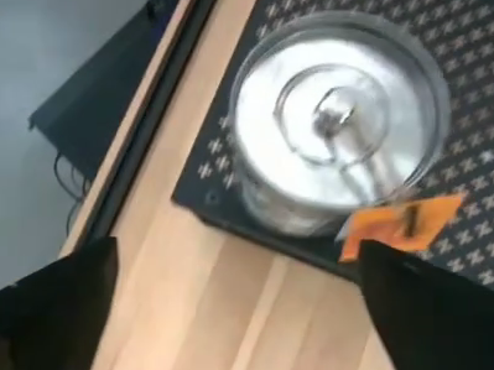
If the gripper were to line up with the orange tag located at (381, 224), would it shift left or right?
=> The orange tag located at (381, 224)? right.
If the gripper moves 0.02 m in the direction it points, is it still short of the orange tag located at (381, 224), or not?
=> yes
